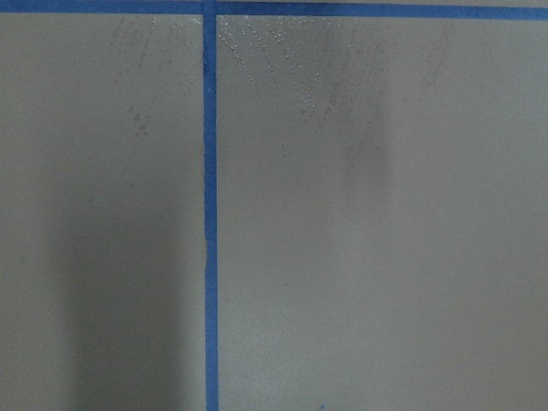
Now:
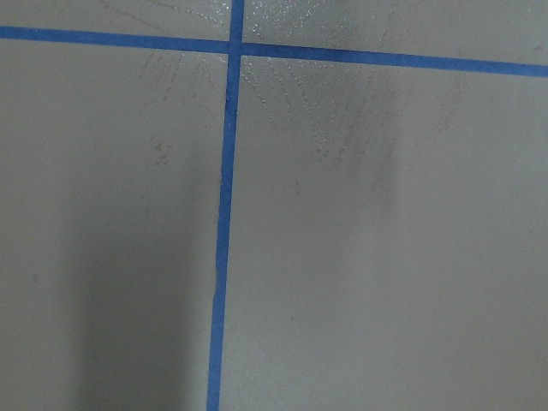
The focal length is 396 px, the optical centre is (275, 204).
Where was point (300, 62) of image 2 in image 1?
[279, 19]
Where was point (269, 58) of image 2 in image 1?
[246, 16]
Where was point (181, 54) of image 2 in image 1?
[154, 17]
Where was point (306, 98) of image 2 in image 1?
[287, 57]
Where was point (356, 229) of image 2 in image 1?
[346, 191]
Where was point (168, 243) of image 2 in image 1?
[154, 216]
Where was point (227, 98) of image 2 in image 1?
[204, 61]
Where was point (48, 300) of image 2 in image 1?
[37, 280]
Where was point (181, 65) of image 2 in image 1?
[154, 29]
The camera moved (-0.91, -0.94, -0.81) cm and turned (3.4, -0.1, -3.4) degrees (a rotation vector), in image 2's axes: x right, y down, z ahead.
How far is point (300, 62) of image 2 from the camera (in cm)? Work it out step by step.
Match in image 1: (279, 19)
Lens distortion: small
Without the rotation = (279, 19) rotated by (-3.4, 0.1, 3.4) degrees = (290, 47)
Parallax in y = 47 - 62 = -15 px
Pixels from centre = 47 - 204 = -157 px
Depth = (focal length × move down - pixels from centre × move ahead) / parallax = (396 × (-0.94) - (-157) × (-0.81)) / (-15) = (-372.24 - 127.17) / (-15) = -499.41 / (-15) = 33.3 cm
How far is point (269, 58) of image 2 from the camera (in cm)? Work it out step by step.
Match in image 1: (246, 16)
Lens distortion: small
Without the rotation = (246, 16) rotated by (-3.4, 0.1, 3.4) degrees = (258, 43)
Parallax in y = 43 - 58 = -15 px
Pixels from centre = 43 - 204 = -161 px
Depth = (focal length × move down - pixels from centre × move ahead) / parallax = (396 × (-0.94) - (-161) × (-0.81)) / (-15) = (-372.24 - 130.41) / (-15) = -502.65 / (-15) = 33.5 cm
